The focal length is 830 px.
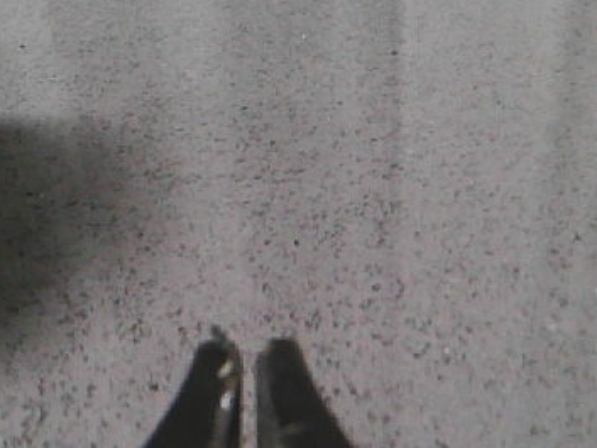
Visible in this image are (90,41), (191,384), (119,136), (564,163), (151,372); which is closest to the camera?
(191,384)

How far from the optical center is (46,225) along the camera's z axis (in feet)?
1.105

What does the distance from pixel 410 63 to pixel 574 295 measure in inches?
7.58

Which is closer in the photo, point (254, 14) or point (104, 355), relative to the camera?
point (104, 355)

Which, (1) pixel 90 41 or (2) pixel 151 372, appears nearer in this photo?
(2) pixel 151 372

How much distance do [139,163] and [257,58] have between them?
12.0 centimetres

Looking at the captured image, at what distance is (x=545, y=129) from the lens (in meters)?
0.378

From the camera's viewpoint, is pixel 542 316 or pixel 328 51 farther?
pixel 328 51

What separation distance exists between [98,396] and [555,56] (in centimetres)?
30.2

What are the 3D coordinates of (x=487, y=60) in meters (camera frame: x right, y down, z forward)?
(0.100, -0.087, 0.442)

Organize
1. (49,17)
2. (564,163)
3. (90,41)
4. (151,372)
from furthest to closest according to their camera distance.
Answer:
(49,17) → (90,41) → (564,163) → (151,372)

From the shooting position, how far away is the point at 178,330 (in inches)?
11.09

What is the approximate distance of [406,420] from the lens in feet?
0.814

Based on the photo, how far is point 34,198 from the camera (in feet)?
1.157

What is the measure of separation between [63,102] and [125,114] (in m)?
0.040

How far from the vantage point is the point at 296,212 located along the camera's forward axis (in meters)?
0.335

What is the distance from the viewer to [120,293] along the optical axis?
0.982 ft

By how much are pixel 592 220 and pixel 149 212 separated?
173 millimetres

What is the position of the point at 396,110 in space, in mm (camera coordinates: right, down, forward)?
(47, -55, 401)

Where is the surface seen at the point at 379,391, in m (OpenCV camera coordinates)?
(0.024, 0.050, 0.257)

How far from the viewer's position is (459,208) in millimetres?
331

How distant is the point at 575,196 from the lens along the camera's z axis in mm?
334

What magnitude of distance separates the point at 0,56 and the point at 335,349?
0.319m
